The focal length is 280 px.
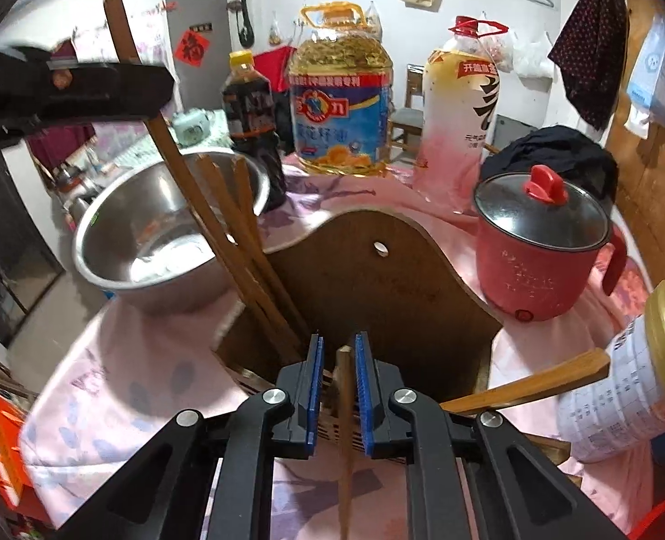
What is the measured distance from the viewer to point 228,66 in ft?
7.373

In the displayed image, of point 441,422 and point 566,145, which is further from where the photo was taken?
point 566,145

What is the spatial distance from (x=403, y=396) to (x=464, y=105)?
34.1cm

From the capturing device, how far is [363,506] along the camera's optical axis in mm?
174

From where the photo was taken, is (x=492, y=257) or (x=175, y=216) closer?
(x=492, y=257)

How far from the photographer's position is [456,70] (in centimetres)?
24.8

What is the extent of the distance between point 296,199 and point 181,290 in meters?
0.272

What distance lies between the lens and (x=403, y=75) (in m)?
1.871

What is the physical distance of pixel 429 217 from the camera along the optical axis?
1.333 feet

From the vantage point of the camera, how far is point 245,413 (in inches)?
2.75

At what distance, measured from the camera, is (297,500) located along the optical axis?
181mm

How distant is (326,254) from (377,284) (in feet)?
0.094

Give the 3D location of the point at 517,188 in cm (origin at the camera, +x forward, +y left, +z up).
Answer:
(24.9, -20.1, 8.9)

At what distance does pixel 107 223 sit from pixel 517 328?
56.7 cm

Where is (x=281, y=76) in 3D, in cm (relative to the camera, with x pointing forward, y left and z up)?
(208.8, 47.8, 174.9)

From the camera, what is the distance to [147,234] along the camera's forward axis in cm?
38.4

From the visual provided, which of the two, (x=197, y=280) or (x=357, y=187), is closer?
(x=197, y=280)
